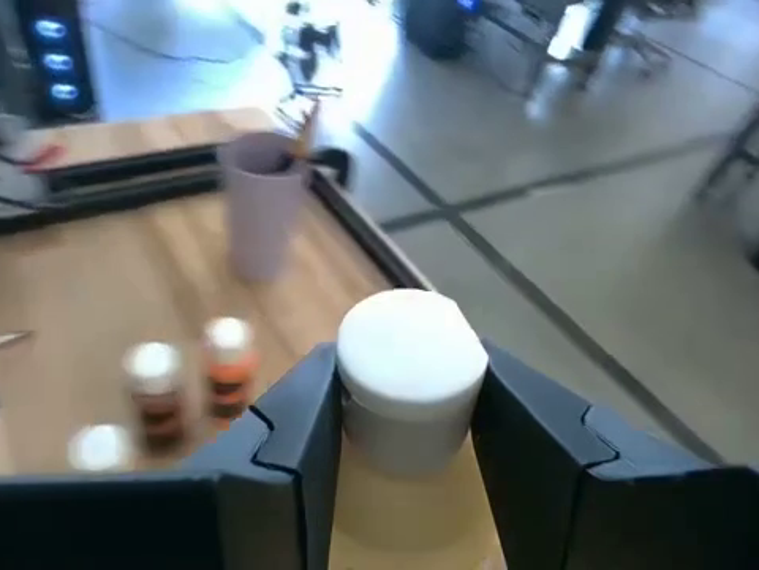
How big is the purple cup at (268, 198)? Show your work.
Real size ≈ 13.8 cm
Edge pixels: (260, 131), (277, 274)
Size in the image = √((277 − 260)² + (274 − 131)²) = 144 px
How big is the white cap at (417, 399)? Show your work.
Real size ≈ 3.5 cm
Edge pixels: (403, 288), (427, 472)
Size in the image = √((427 − 403)² + (472 − 288)²) = 186 px
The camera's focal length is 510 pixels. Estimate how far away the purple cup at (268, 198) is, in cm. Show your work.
Depth = focal length × real size ÷ size in the image = 510 × 13.8 ÷ 144 = 48.9 cm
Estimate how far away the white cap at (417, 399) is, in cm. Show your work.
Depth = focal length × real size ÷ size in the image = 510 × 3.5 ÷ 186 = 9.6 cm
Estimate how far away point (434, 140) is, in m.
2.559
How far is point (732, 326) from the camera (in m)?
1.930
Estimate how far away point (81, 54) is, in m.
1.973
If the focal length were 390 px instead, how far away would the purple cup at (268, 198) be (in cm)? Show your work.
Depth = focal length × real size ÷ size in the image = 390 × 13.8 ÷ 144 = 37.4 cm
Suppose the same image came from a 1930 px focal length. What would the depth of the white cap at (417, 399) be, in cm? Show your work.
Depth = focal length × real size ÷ size in the image = 1930 × 3.5 ÷ 186 = 36.3 cm
